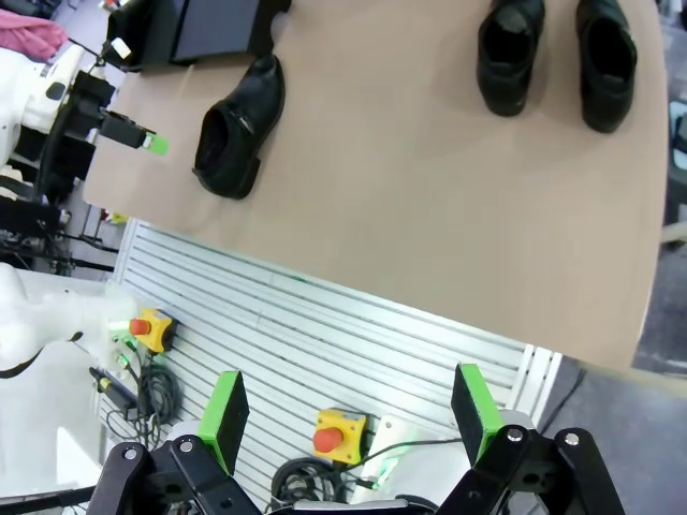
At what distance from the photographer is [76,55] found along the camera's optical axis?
0.348 meters

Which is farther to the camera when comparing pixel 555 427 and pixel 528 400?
pixel 555 427

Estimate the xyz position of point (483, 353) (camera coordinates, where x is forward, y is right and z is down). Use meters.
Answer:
(0.571, 0.215, 0.138)

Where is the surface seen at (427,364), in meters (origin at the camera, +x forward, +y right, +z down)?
(0.603, 0.132, 0.160)

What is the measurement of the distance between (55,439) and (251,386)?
2.493 feet

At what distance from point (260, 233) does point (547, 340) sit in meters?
0.440

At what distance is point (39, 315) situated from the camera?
0.604 metres

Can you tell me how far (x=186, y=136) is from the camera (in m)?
0.711

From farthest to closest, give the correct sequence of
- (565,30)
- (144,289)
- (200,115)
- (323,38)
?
(144,289) > (200,115) > (323,38) > (565,30)

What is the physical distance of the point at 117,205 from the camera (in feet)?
2.566

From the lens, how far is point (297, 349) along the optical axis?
2.293 ft

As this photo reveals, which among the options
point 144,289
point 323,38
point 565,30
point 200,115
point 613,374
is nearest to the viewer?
point 565,30

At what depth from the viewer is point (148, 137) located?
470 millimetres

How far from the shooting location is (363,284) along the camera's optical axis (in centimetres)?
52.1

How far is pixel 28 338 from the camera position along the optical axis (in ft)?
1.843

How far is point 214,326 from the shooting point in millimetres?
786

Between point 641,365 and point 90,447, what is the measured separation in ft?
5.847

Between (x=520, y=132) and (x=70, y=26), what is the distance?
6.082 metres

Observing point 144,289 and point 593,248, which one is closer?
point 593,248

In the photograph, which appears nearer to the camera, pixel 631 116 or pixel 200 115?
pixel 631 116

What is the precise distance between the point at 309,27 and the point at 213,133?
0.899ft

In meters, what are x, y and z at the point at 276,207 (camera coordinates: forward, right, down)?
(0.596, -0.106, -0.088)

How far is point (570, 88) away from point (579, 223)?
0.194 metres
